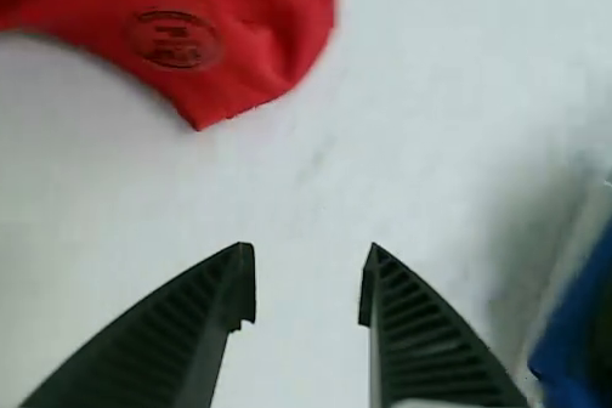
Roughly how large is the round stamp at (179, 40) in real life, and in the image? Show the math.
Real size ≈ 3.5 cm
Edges: (128, 40), (221, 40)
Size in pixels = 221 − 128 = 93 px
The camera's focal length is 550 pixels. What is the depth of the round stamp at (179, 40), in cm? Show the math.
Distance from the camera = focal length × real size ÷ size in pixels = 550 × 3.5 ÷ 93 = 20.7 cm
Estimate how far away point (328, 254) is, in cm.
22.4
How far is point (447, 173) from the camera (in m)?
0.24
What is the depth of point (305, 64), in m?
0.23
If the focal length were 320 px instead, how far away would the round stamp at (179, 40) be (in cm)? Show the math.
Distance from the camera = focal length × real size ÷ size in pixels = 320 × 3.5 ÷ 93 = 12.0 cm
